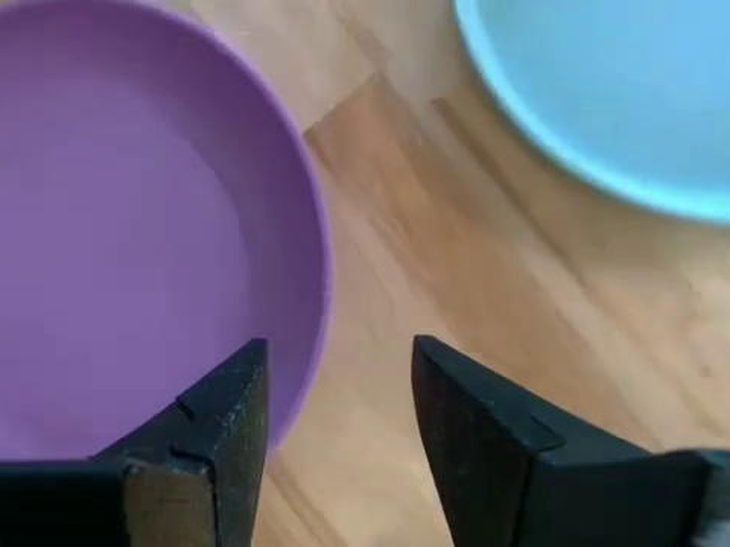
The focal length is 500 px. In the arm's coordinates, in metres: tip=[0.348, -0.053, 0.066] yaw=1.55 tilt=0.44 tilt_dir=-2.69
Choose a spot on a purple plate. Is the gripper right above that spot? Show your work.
Purple plate: at (76, 237)
Going straight down, the gripper lands at: (368, 331)
Offset right in the image: about -0.118 m
Offset up in the image: about 0.036 m
Image right, in the arm's axes = (cos(yaw), sin(yaw)) = (cos(1.55), sin(1.55)) = (0.021, 1.000)
Image up, in the arm's axes = (-sin(yaw), cos(yaw)) = (-1.000, 0.021)
Move = offset right * image right + offset up * image up = -0.118 * (0.021, 1.000) + 0.036 * (-1.000, 0.021) = (-0.038, -0.117) m
New position = tip + move = (0.348, -0.053) + (-0.038, -0.117) = (0.310, -0.170) m
Length of the move = sqrt((-0.038)^2 + (-0.117)^2) = 0.123 m
Lined up (within 0.02 m)? 0.123 >= 0.02, so no
